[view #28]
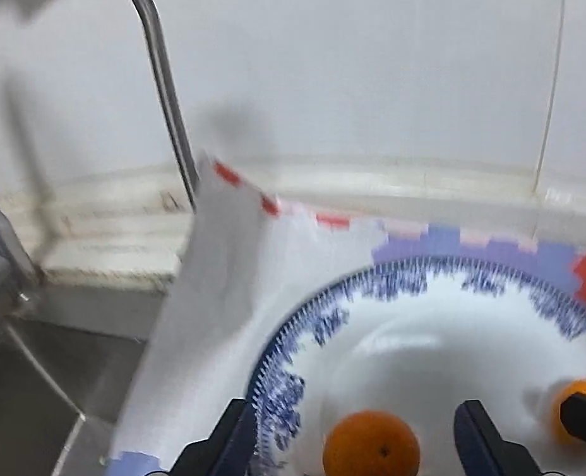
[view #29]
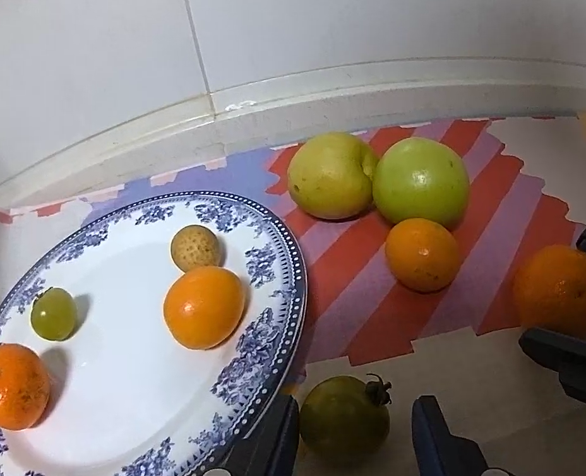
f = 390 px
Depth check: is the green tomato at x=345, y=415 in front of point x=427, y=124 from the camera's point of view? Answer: Yes.
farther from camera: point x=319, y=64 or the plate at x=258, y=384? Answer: Point x=319, y=64.
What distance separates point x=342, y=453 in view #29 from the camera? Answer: Approximately 103 mm.
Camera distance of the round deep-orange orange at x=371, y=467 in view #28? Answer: Approximately 126 mm.
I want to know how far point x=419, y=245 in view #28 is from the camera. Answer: Approximately 269 mm.
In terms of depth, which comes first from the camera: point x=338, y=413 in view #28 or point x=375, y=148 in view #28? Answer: Point x=338, y=413 in view #28.
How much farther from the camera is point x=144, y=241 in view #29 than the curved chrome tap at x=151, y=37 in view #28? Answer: 68 mm.
